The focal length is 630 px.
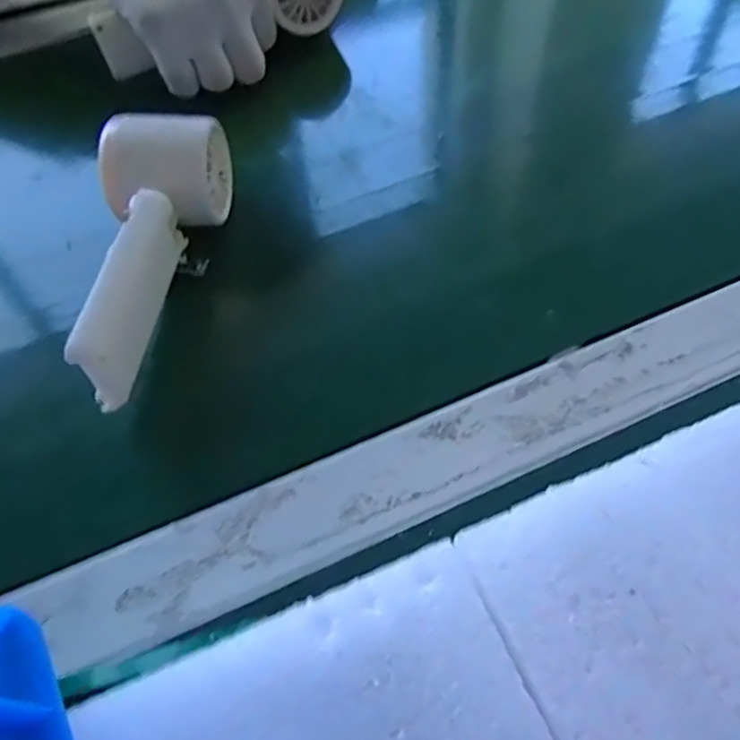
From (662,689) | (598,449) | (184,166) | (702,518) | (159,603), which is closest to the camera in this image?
(662,689)

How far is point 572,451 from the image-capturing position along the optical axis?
0.26 metres

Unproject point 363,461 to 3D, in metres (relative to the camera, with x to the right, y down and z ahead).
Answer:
(-0.003, 0.039, 0.266)

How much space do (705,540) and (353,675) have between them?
123 millimetres

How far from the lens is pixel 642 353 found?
28.9cm

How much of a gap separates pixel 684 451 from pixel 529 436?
0.06m

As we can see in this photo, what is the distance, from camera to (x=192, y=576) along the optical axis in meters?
0.24

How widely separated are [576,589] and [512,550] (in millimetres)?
22

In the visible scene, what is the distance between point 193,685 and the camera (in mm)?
193

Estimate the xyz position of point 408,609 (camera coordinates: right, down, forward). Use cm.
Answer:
(1.2, 7.6, 19.9)

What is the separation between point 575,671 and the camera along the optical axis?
18.8cm

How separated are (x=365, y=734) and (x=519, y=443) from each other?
130 mm

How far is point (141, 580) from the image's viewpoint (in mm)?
244

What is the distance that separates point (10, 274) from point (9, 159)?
11.8 cm

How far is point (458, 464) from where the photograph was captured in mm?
263

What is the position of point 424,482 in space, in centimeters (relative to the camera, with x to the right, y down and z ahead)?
(2.2, 4.6, 25.9)

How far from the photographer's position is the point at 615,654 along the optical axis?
190 millimetres

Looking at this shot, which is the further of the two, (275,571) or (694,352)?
(694,352)

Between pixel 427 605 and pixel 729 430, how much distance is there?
0.420 feet

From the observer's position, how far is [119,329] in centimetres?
26.6

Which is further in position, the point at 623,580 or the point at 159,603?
the point at 159,603

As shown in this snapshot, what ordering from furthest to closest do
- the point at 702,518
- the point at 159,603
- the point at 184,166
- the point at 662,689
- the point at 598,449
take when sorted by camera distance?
the point at 184,166
the point at 598,449
the point at 159,603
the point at 702,518
the point at 662,689

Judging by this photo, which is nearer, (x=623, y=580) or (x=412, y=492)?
(x=623, y=580)
